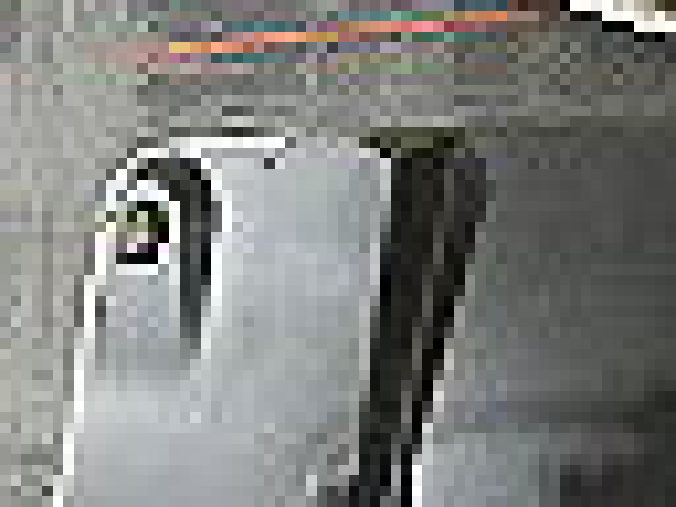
From the viewpoint of this shot, is pixel 554,195 under 250 millimeters away? no
Which is nearer in depth, pixel 480,396 or pixel 47,470? pixel 480,396
Let me know the depth of pixel 47,459. Report lengths in millimetres. 1113 millimeters
Tell me the distance between pixel 47,459 and pixel 554,195. Report lengths in millimetres. 807 millimeters
ok so pixel 269,100 and pixel 607,448, which one is further away from the camera in this shot pixel 269,100
the depth at pixel 47,448? Report lengths in millimetres. 1113 millimeters
